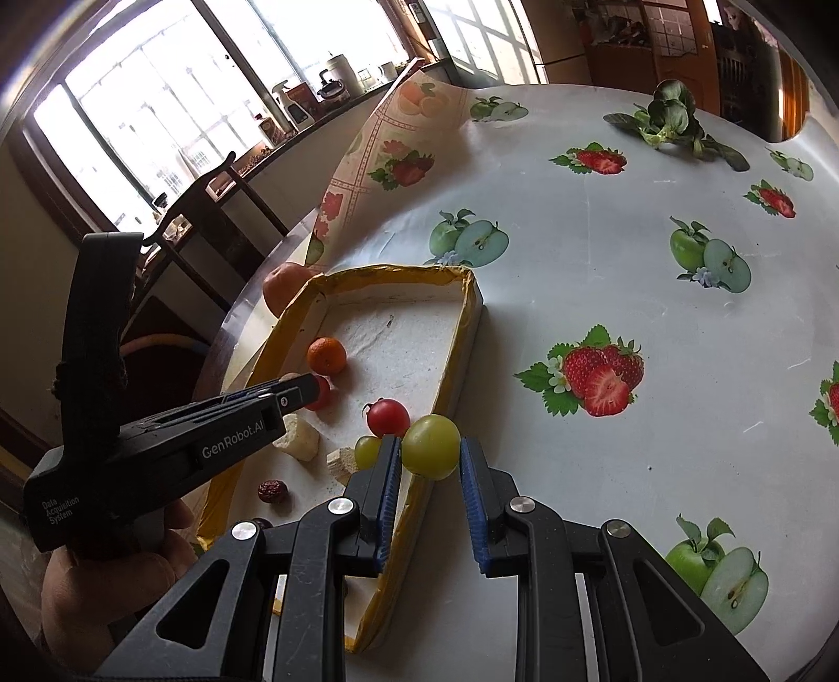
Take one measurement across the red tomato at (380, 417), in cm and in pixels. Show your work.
Actual span ≈ 3.3 cm
Edge pixels: (364, 418), (409, 416)
Span in the image = √((409 - 364)² + (418 - 416)²) = 45 px
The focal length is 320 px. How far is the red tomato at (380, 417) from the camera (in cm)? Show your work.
Distance from the camera = focal length · actual span / span in the image = 320 · 3.3 / 45 = 23.5 cm
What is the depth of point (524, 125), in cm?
34.6
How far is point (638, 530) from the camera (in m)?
0.141
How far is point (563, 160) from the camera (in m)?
0.301
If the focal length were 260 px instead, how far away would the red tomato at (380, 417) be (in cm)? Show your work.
Distance from the camera = focal length · actual span / span in the image = 260 · 3.3 / 45 = 19.1 cm
